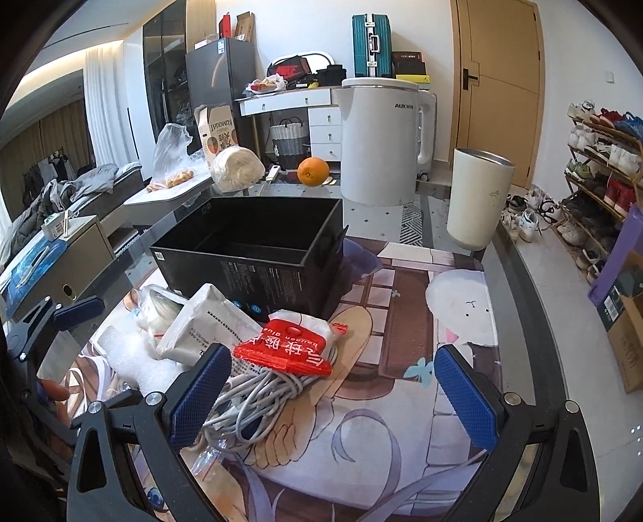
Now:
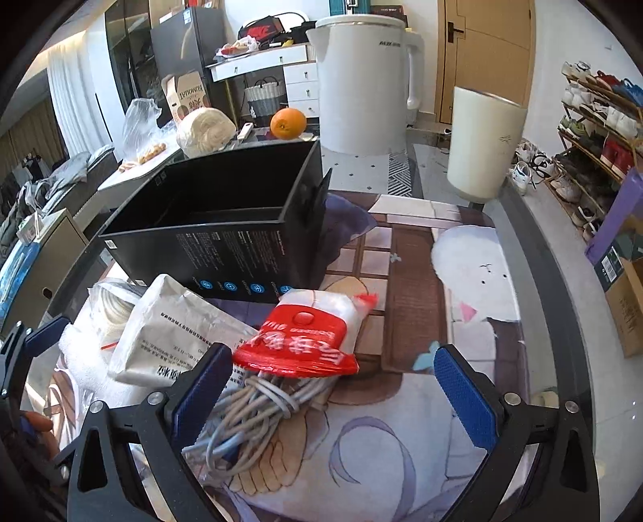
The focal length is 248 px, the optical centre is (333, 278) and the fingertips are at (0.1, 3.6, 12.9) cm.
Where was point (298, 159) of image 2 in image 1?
[322, 214]
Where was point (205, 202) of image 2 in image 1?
[240, 235]
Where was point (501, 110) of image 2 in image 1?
[491, 169]
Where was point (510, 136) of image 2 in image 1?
[499, 191]
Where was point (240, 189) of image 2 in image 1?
[272, 229]
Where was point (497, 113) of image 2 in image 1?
[488, 172]
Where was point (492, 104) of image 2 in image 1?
[484, 165]
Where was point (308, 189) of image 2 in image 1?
[327, 240]
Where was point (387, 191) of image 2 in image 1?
[399, 237]
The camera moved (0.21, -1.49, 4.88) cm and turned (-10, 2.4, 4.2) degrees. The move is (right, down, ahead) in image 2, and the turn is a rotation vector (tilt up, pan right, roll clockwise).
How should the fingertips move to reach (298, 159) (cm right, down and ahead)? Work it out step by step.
Match in image 1: (322, 214)
Lens distortion: small
Without the rotation = (322, 214) rotated by (10, -2.4, -4.2) degrees = (304, 166)
Parallax in y = 166 - 159 = 7 px, too small to triangulate
Estimated depth ~ 18.6 cm
Right of the camera ~ -2.9 cm
Down from the camera ~ -9.8 cm
Offset = (right, down, depth) - fingertips = (-2.9, -9.8, 18.6) - (0.1, 3.6, 12.9) = (-3.0, -13.4, 5.7) cm
Is that point where the fingertips would close? no
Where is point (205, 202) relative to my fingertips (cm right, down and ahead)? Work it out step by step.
Match in image 1: (240, 235)
Lens distortion: too large to triangulate
Estimated depth ~ 23.8 cm
Right of the camera ~ -14.2 cm
Down from the camera ~ -8.4 cm
Offset = (right, down, depth) - fingertips = (-14.2, -8.4, 23.8) - (0.1, 3.6, 12.9) = (-14.3, -12.0, 10.9) cm
Is that point where the fingertips would close? no
